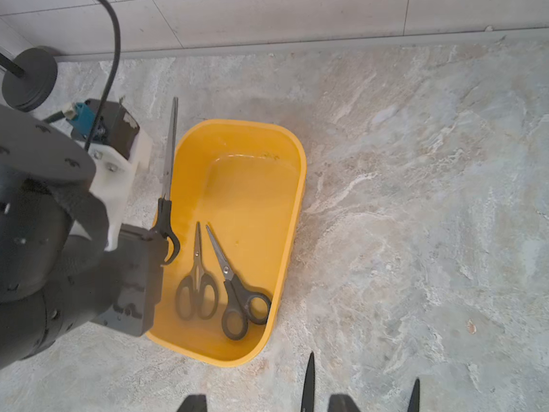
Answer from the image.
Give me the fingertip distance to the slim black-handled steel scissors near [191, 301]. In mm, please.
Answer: about 344 mm
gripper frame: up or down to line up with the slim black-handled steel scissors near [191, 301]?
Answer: down
